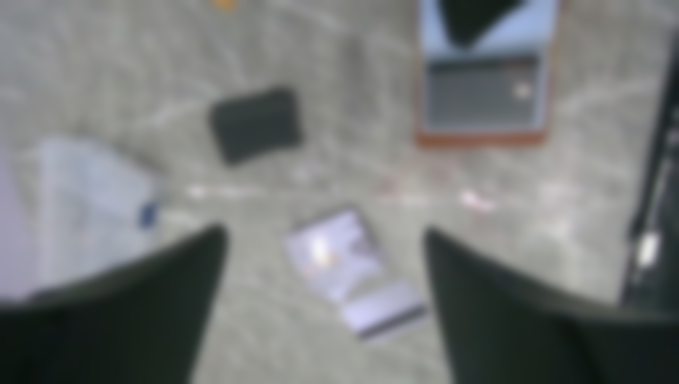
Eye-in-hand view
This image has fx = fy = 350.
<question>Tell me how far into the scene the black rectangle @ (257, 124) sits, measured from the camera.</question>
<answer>33.9 centimetres.</answer>
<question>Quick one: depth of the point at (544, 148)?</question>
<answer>28.6 centimetres.</answer>
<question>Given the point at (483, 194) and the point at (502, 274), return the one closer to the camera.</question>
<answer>The point at (502, 274).</answer>
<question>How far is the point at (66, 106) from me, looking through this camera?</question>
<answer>40.4 centimetres.</answer>
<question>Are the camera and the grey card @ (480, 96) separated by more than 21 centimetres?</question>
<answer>Yes.</answer>
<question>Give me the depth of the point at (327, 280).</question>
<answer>36.4 centimetres.</answer>
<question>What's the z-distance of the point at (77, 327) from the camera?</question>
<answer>6.4 centimetres.</answer>
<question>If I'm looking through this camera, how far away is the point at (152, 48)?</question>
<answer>35.4 centimetres.</answer>
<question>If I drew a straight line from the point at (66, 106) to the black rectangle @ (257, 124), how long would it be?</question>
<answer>25.3 centimetres.</answer>
